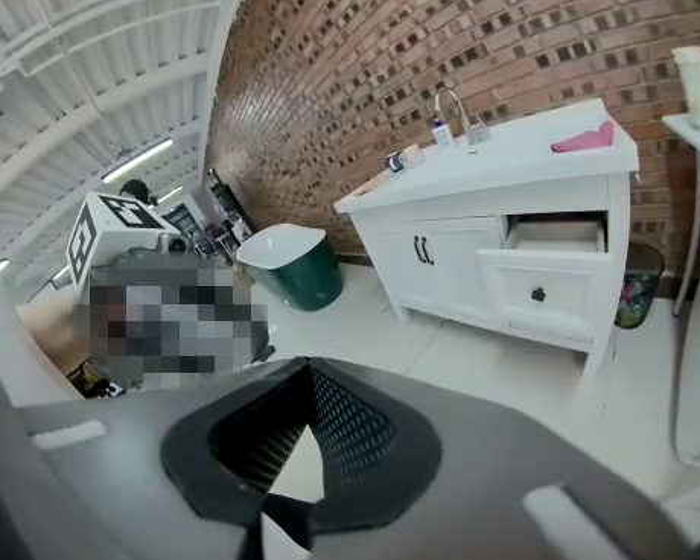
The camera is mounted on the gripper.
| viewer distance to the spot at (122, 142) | 2311 millimeters |
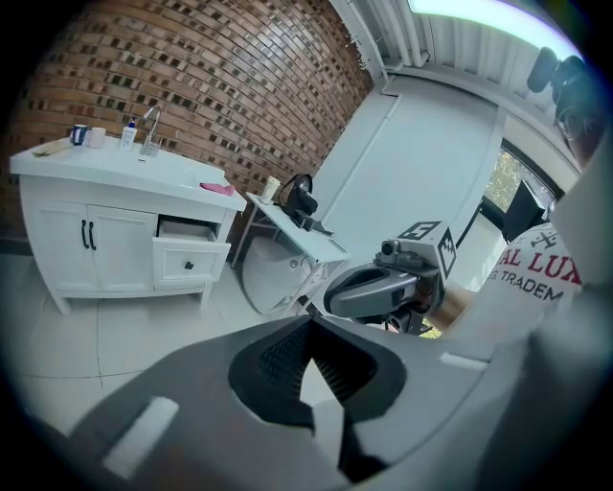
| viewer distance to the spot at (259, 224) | 1312 millimeters |
